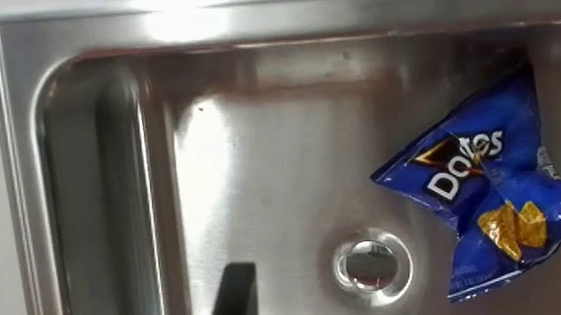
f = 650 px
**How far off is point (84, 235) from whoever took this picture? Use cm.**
About 50.4 cm.

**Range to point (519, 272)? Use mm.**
About 444 mm.

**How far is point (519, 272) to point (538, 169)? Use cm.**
About 7.8 cm.

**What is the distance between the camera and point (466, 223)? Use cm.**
About 47.0 cm.

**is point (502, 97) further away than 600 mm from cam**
Nope.

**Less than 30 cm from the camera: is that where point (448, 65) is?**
Nope.

